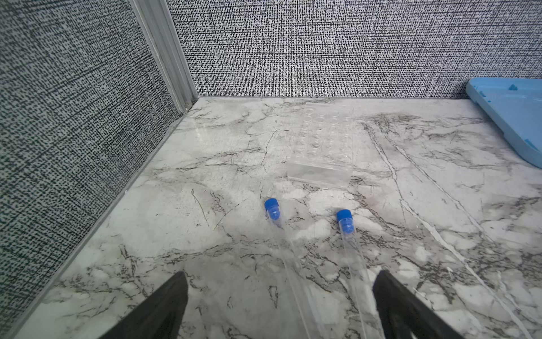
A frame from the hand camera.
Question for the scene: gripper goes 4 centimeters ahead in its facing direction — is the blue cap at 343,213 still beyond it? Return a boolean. True
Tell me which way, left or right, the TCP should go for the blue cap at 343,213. right
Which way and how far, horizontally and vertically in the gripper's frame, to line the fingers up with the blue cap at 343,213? Right 6.9 centimeters; down 3.6 centimeters
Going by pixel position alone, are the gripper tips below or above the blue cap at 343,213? Below
